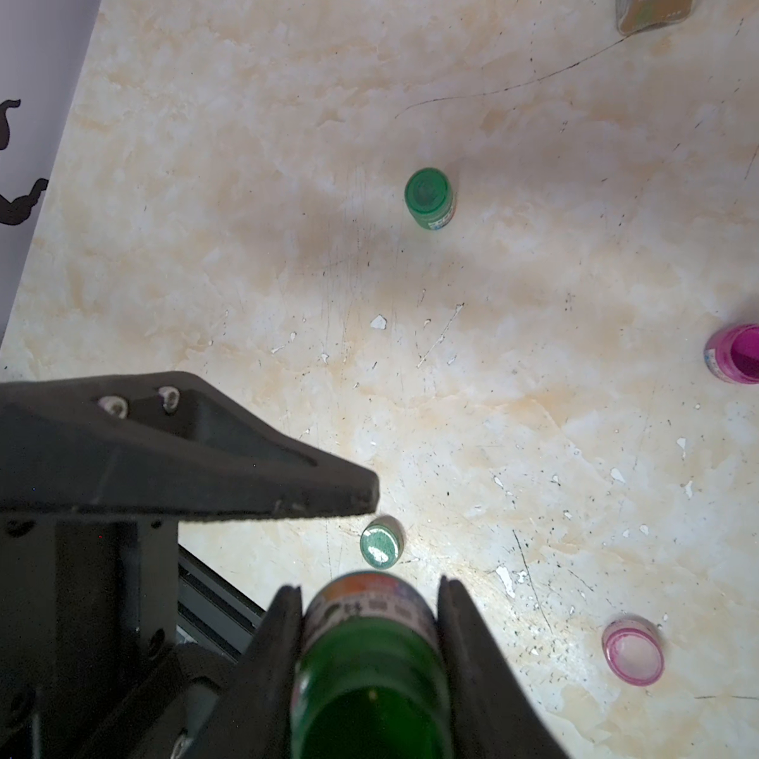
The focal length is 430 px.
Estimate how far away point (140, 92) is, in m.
0.453
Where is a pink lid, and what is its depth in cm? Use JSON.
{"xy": [630, 641], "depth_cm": 27.8}
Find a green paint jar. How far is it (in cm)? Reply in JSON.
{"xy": [428, 188], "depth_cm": 30.7}
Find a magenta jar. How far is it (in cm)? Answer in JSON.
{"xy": [749, 351], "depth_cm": 24.8}
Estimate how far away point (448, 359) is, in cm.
33.3
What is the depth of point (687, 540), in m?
0.275
